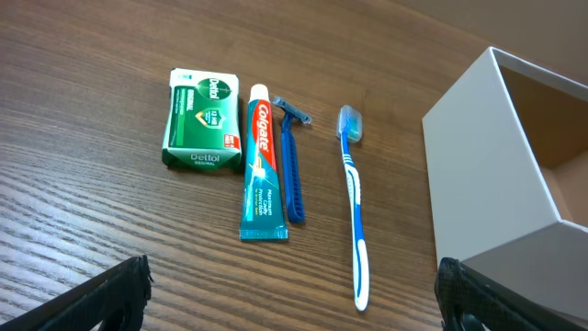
Q: Judging by the image, how wide do you think the green-and-white Dettol soap pack at (200, 138) is?
A: 5.2 cm B: 3.6 cm C: 7.5 cm
A: A: 5.2 cm
Q: how far between the blue plastic disposable razor at (295, 207) and the box at (505, 124)
A: 34.2 cm B: 16.6 cm
A: B: 16.6 cm
Q: Looking at this photo, is the toothbrush at (350, 125) or the green-and-white Dettol soap pack at (200, 138) farther from where the picture was taken?
A: the toothbrush B: the green-and-white Dettol soap pack
A: A: the toothbrush
